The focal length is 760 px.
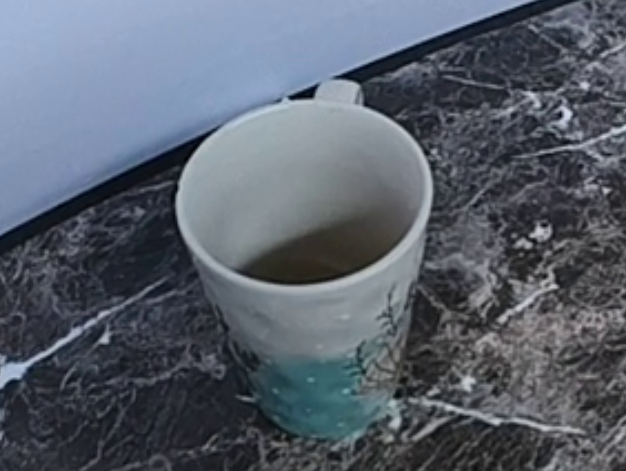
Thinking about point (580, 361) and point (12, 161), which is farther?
point (12, 161)

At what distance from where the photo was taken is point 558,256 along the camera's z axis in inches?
16.32

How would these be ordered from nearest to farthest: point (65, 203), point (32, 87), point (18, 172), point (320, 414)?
point (320, 414), point (32, 87), point (18, 172), point (65, 203)

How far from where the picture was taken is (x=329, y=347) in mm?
275

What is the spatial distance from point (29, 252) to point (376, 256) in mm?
232

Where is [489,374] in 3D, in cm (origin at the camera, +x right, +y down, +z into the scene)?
(8.8, 6.9, 37.1)

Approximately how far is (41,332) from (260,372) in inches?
6.58

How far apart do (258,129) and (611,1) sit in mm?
411

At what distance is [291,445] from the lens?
1.166 ft

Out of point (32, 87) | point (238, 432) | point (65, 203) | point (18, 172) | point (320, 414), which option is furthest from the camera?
point (65, 203)

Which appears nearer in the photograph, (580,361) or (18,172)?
(580,361)

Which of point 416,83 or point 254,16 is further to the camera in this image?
point 416,83

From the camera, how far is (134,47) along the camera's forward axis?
44.9cm

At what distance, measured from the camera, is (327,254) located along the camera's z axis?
34.7 cm

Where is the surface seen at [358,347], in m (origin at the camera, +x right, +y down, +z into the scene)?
(0.017, 0.042, 0.282)

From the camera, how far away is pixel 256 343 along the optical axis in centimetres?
28.3

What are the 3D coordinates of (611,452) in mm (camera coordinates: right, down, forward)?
(144, 103, 338)

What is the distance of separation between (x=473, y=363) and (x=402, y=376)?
0.037 metres

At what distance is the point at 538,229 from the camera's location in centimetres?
42.7

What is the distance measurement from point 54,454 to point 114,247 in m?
0.132

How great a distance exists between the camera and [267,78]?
1.712ft

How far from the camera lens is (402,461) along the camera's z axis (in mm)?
345

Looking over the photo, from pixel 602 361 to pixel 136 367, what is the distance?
0.799 feet
